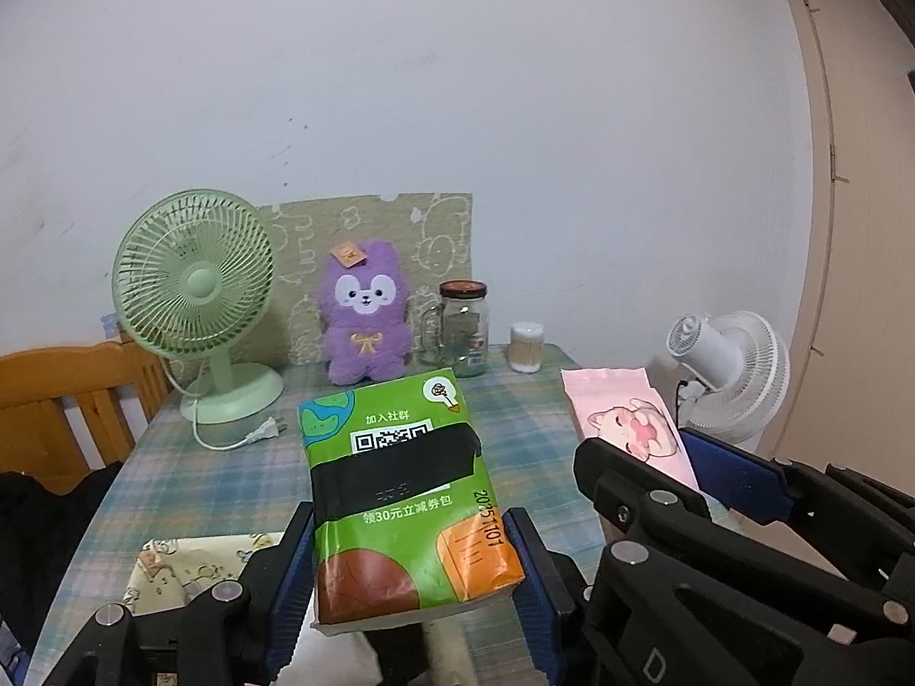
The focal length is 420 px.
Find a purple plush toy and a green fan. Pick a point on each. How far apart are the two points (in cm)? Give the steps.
Purple plush toy: pixel (368, 337), depth ≈ 60.2 cm
Green fan: pixel (193, 273), depth ≈ 41.2 cm
Gap in the image plane ≈ 19.5 cm
Depth gap = 60.2 - 41.2 = 19.0 cm
Total distance = √(gap in the image plane² + depth gap²) = √(19.5² + 19.0²) = 27.2 cm
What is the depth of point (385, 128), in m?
0.55
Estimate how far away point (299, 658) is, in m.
0.20
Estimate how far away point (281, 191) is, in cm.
57.0
